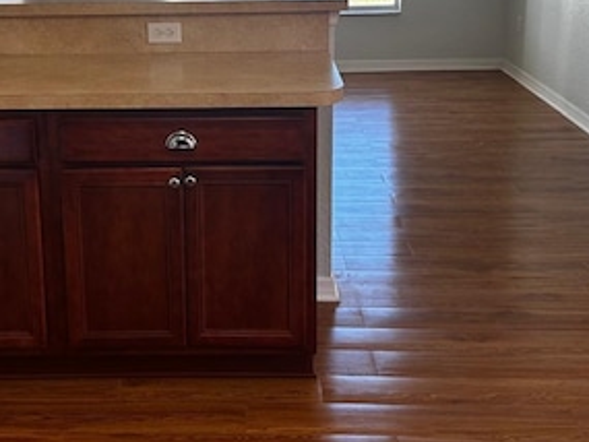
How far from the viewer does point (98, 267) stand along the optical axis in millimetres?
2471

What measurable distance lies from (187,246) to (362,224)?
1530 millimetres

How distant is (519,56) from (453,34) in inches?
22.2

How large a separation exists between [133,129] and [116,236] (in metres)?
0.30

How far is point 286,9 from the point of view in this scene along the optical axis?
2769 millimetres

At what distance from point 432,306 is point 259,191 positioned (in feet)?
3.23

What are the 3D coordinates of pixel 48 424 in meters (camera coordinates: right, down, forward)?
(-0.65, 0.53, 2.43)

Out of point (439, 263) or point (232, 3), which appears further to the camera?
point (439, 263)

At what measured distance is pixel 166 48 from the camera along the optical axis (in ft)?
9.20

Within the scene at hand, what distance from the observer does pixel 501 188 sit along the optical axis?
4347 mm

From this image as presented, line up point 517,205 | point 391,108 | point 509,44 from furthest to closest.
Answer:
point 509,44
point 391,108
point 517,205

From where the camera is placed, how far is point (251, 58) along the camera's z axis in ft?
8.88

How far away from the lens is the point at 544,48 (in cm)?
616

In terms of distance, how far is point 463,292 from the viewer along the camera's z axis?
3.27m

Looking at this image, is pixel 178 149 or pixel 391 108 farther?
pixel 391 108

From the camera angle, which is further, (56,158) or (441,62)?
(441,62)

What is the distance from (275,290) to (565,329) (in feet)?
3.42

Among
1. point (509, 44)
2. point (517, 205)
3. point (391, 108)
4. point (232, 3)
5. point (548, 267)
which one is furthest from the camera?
point (509, 44)

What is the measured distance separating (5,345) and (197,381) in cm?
55

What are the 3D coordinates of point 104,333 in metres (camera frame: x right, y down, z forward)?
(-0.53, 0.31, 2.54)

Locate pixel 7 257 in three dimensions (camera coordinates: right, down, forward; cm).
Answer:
(-78, 10, 245)

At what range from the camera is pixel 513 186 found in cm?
438

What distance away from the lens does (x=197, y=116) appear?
2.34 meters
